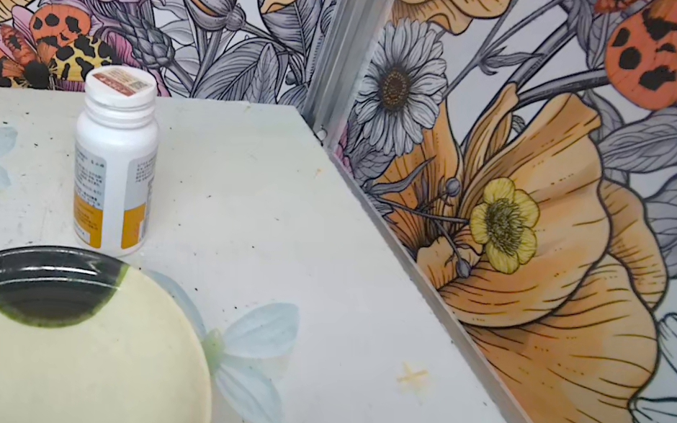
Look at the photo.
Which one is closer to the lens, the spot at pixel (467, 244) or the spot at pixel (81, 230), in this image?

It's the spot at pixel (81, 230).

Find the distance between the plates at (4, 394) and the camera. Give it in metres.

Somewhere near 0.178 meters.

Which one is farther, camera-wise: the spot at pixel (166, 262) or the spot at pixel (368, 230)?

The spot at pixel (368, 230) is the more distant one.

